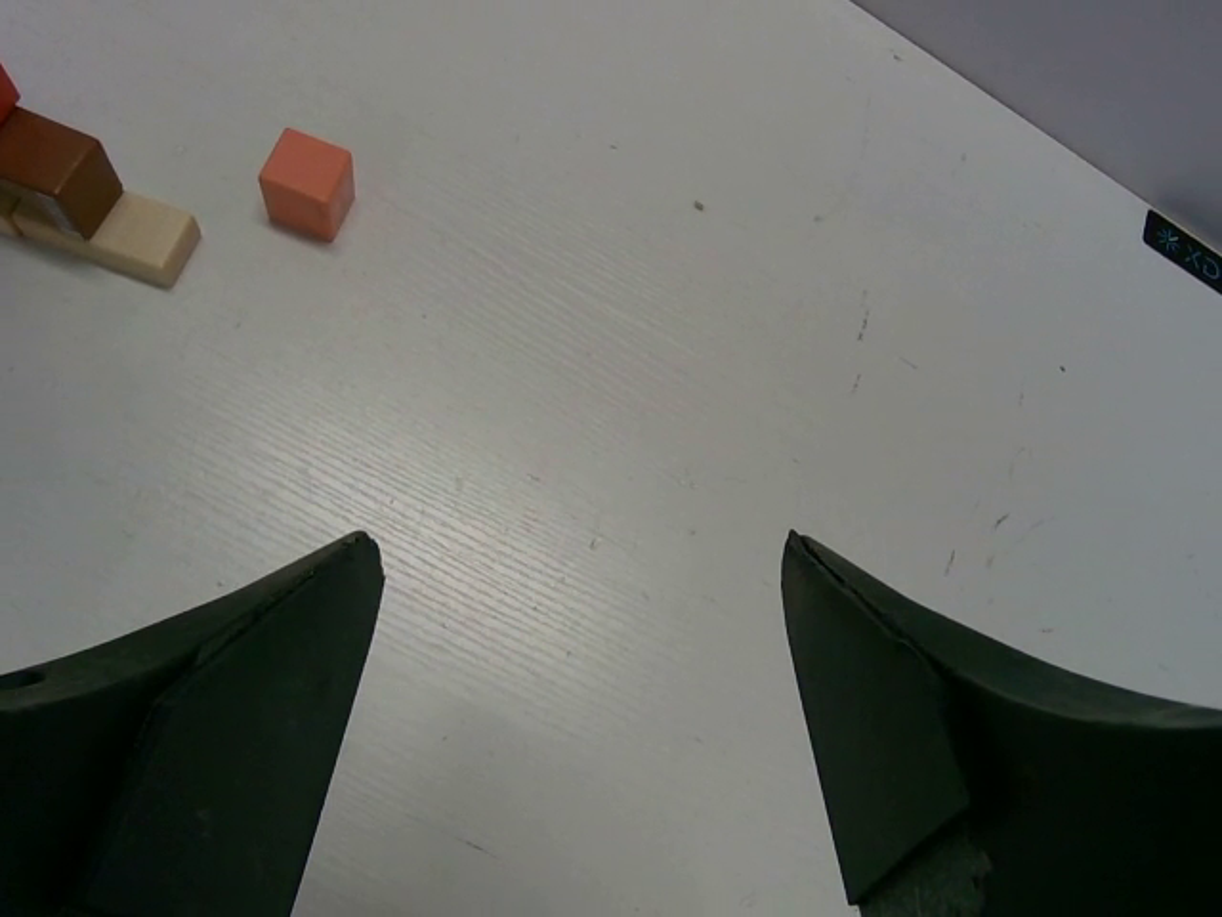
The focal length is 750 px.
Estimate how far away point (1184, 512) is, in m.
0.438
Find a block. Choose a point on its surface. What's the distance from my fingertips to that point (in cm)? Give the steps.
Where the fingertips would meet: at (579, 553), depth ≈ 14.9 cm
Block: at (52, 163), depth ≈ 27.2 cm
Ahead = object depth − fingertip depth = 27.2 − 14.9 = 12.3 cm
Right of the fingertips ≈ -19.9 cm
Down from the fingertips ≈ -12.9 cm
Straight-line distance = √(ahead² + right² + down²) = √(12.3² + (-19.9)² + (-12.9)²) = 26.7 cm
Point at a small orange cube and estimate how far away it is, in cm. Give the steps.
Pixel: (308, 186)
Opposite edges: (290, 229), (325, 142)
Span in pixels = √((325 − 290)² + (229 − 142)²) = 94 px
Actual span ≈ 4.1 cm
Depth = focal length × actual span ÷ span in pixels = 750 × 4.1 ÷ 94 = 32.7 cm
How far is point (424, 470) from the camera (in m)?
0.321
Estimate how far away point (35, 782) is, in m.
0.061
